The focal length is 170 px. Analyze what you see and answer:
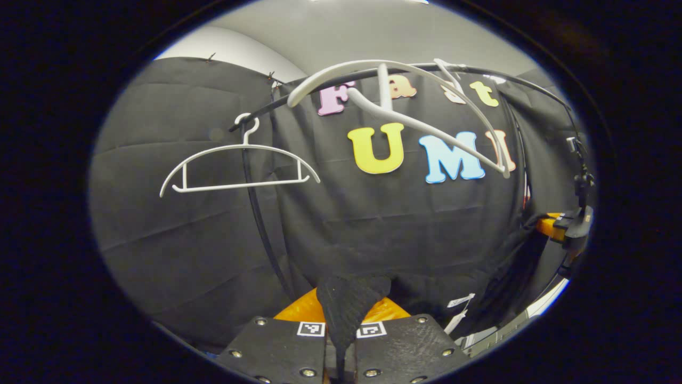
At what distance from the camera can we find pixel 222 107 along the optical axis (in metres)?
0.678

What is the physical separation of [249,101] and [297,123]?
0.407 m

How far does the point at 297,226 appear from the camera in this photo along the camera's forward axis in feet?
3.384

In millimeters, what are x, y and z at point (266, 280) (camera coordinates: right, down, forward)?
(-416, 547, 775)

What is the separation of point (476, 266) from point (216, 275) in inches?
57.34

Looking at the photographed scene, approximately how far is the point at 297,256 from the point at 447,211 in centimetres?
97.2

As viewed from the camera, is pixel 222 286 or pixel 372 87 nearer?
pixel 222 286

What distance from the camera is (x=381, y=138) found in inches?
36.40

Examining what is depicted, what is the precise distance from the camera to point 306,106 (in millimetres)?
1033

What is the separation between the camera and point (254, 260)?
0.754m

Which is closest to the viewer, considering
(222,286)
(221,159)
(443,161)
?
(222,286)

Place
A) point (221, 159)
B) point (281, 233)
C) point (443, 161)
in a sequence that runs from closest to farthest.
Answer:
point (221, 159) < point (443, 161) < point (281, 233)

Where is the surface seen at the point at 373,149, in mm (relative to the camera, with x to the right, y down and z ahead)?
(189, -295, 939)

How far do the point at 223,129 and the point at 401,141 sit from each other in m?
0.995

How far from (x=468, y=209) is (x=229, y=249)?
1269 mm

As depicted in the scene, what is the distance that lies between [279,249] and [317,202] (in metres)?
0.407

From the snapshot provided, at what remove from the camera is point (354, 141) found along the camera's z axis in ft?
3.146

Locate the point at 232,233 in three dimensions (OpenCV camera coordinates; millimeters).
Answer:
(-524, 212, 684)

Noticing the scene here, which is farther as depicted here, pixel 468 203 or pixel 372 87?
pixel 372 87

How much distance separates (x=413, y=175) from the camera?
872 mm

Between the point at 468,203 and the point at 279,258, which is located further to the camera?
the point at 279,258

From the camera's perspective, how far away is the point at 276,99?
1082mm

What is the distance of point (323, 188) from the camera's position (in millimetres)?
1001
